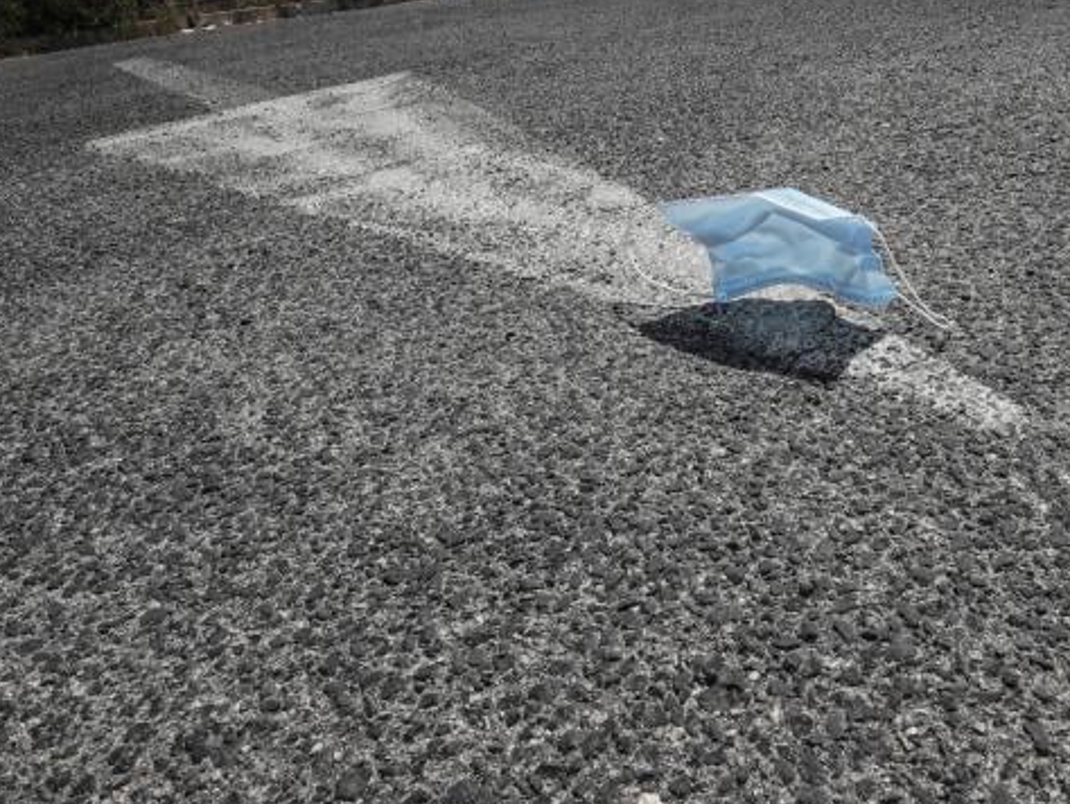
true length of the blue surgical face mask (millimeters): 161
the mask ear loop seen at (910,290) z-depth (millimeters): 661
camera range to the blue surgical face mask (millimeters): 645
